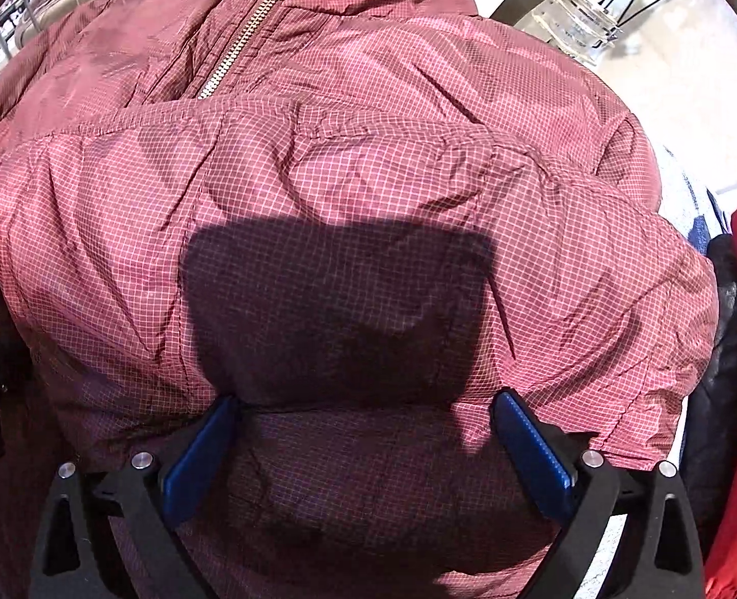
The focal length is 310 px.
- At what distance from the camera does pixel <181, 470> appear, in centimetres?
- approx. 6.3 centimetres
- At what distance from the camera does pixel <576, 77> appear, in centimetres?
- approx. 14.6 centimetres
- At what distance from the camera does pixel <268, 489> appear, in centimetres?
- approx. 8.5 centimetres
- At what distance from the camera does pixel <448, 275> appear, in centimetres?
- approx. 9.3 centimetres
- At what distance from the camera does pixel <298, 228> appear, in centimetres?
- approx. 8.9 centimetres
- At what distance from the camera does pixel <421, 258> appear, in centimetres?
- approx. 9.2 centimetres
